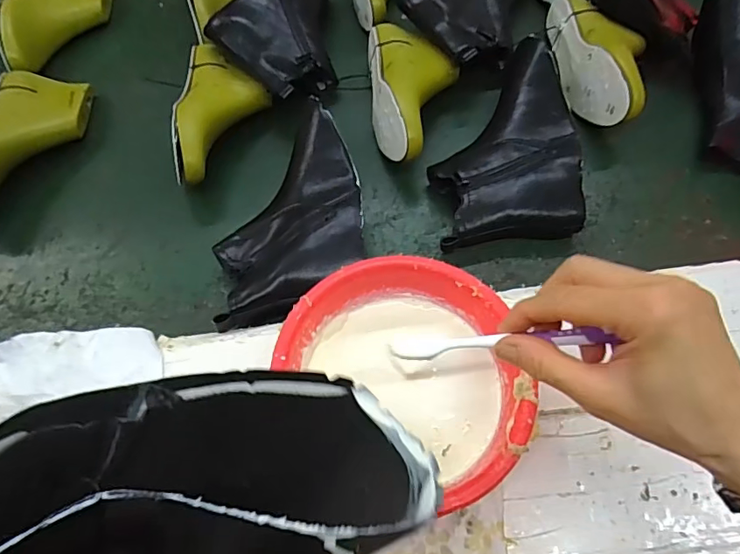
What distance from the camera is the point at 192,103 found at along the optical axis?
22.82 inches

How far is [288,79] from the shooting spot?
0.61 metres

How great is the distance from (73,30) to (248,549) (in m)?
0.82

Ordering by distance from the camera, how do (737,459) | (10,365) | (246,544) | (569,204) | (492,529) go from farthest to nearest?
(569,204) → (10,365) → (492,529) → (737,459) → (246,544)

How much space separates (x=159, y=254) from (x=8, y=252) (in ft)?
0.60

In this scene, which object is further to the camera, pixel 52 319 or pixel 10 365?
pixel 52 319

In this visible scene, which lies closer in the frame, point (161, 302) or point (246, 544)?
point (246, 544)

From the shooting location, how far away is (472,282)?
0.41 metres

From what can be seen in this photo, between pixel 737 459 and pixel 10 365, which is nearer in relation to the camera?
pixel 737 459

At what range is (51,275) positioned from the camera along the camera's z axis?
556 millimetres

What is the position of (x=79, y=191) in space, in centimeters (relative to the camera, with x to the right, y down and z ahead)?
(-36.4, -10.7, 63.0)

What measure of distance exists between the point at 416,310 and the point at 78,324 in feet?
1.17

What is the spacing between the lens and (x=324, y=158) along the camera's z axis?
54.6cm

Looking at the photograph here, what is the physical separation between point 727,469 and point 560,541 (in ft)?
0.60

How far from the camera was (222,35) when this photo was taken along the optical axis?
607 millimetres

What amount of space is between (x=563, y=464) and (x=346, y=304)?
220 mm

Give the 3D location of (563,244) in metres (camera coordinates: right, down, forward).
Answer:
(0.211, -0.036, 0.550)

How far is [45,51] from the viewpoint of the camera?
2.342ft

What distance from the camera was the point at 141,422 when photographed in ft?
0.73

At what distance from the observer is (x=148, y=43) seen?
0.77 meters

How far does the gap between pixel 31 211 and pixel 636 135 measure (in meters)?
0.74

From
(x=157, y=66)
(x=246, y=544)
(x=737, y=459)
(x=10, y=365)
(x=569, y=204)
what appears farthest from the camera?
(x=157, y=66)

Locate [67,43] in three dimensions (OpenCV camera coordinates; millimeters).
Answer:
(-446, -346, 744)
